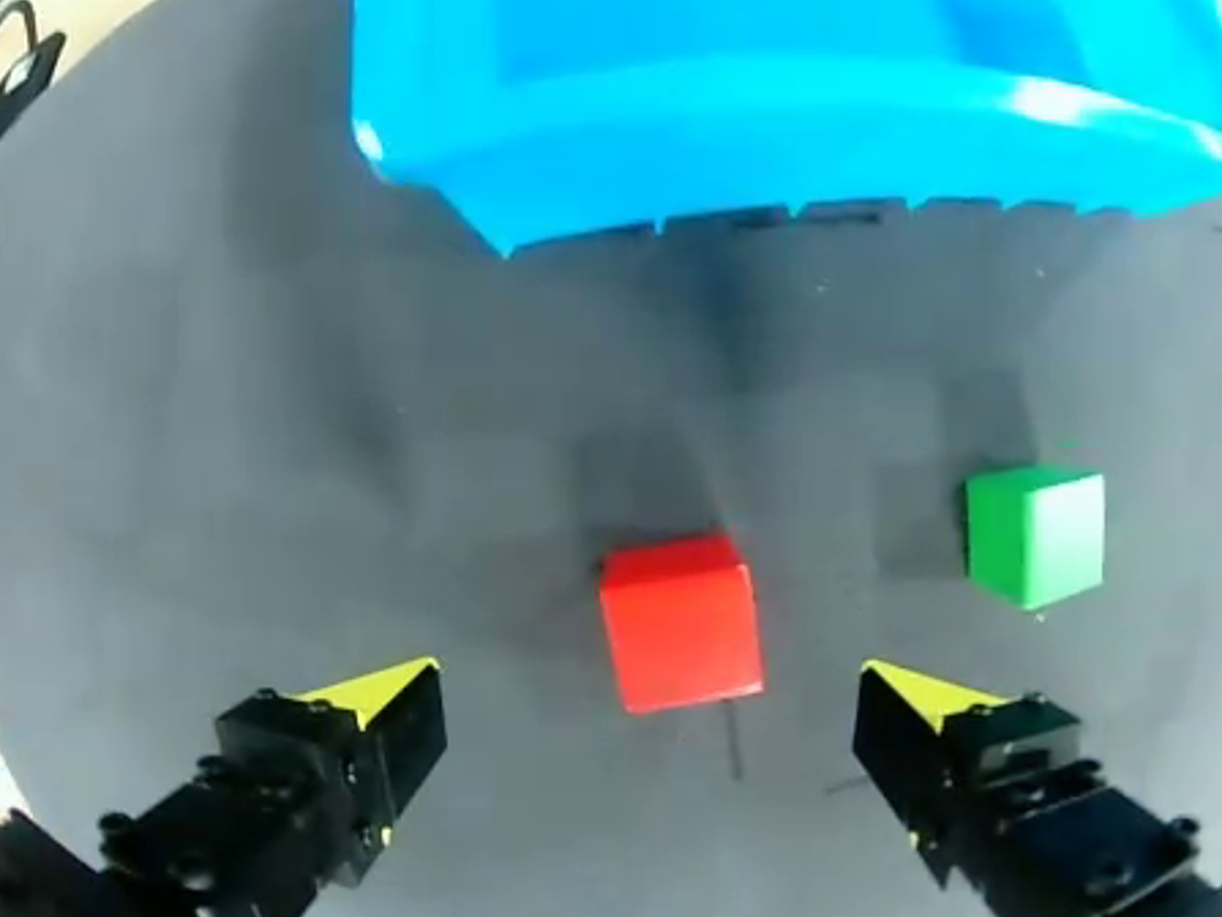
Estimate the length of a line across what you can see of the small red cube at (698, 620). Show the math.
True span ≈ 3.0 cm
Opposite edges: (609, 635), (754, 611)
Span in pixels = √((754 − 609)² + (635 − 611)²) = 147 px
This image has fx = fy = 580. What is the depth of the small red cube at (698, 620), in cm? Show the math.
Distance = focal length × true span ÷ span in pixels = 580 × 3.0 ÷ 147 = 11.8 cm
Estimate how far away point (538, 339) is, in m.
0.135
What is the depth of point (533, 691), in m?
0.143
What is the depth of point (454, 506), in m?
0.138
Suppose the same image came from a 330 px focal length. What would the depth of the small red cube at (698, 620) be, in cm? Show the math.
Distance = focal length × true span ÷ span in pixels = 330 × 3.0 ÷ 147 = 6.7 cm
